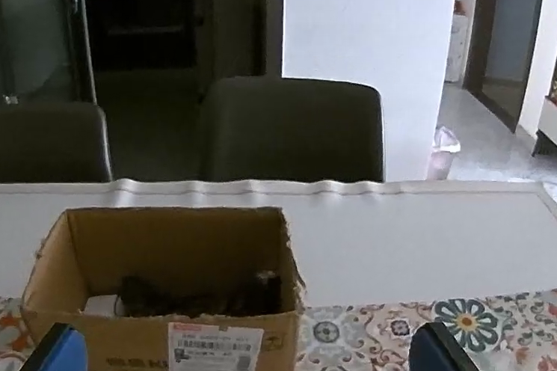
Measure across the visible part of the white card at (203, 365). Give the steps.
Real size ~ 7.4 cm
Opposite edges: (168, 363), (254, 369)
Size in the image = sqrt((254 - 168)**2 + (369 - 363)**2) = 86 px
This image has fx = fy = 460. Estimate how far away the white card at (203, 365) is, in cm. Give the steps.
Depth = focal length * real size / size in the image = 460 * 7.4 / 86 = 39.6 cm
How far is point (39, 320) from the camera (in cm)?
34.7
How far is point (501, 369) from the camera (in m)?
0.46
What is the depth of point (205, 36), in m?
1.71
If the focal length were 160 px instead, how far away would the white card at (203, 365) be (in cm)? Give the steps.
Depth = focal length * real size / size in the image = 160 * 7.4 / 86 = 13.8 cm
